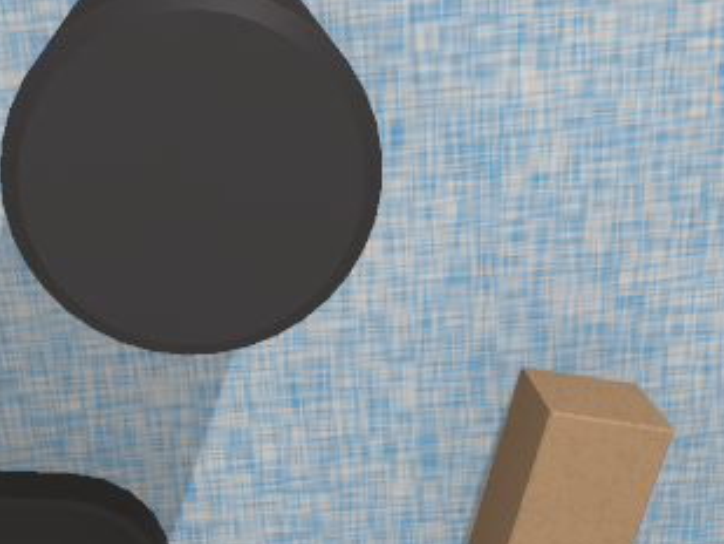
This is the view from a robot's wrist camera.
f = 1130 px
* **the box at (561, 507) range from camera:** 13.6in
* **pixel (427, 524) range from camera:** 14.9in
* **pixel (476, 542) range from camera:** 14.7in
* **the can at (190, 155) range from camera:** 8.3in
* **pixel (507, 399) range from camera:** 14.4in
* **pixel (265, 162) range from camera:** 8.4in
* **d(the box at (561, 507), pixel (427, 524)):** 2.0in
